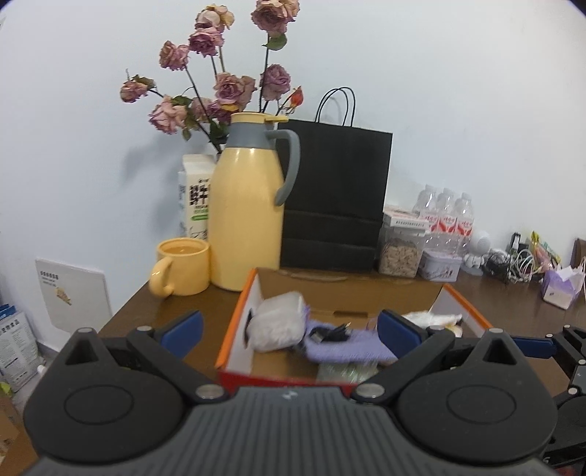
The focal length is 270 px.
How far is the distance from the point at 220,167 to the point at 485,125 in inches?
30.12

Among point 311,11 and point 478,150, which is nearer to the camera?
point 311,11

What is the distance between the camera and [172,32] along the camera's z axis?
0.550 meters

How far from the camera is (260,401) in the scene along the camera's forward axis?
0.183 ft

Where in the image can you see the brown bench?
(175, 311)

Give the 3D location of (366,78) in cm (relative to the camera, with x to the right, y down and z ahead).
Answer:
(19.6, -43.2, 59.7)

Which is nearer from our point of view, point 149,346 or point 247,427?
point 247,427

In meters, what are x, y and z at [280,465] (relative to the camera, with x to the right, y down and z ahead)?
(-0.002, 0.039, 0.037)

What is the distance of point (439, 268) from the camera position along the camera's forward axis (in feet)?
1.971

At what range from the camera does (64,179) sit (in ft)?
2.209

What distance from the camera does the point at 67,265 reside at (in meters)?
0.760

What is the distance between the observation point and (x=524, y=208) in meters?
0.682

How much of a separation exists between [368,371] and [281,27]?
0.492 meters

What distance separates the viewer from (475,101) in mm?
593

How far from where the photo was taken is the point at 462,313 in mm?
348

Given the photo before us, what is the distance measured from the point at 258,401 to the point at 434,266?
651 millimetres

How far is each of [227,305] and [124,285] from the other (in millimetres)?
568

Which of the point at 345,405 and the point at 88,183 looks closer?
the point at 345,405

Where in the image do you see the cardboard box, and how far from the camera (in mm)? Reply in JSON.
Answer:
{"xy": [370, 289], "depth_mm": 423}

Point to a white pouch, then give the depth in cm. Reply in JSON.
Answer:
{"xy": [278, 322], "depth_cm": 31.9}
